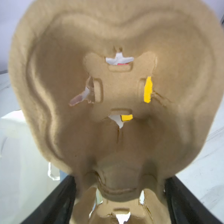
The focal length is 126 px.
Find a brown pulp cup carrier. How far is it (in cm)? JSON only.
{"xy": [116, 87], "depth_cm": 10.3}
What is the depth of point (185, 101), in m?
0.071
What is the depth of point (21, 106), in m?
0.064
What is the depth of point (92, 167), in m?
0.093
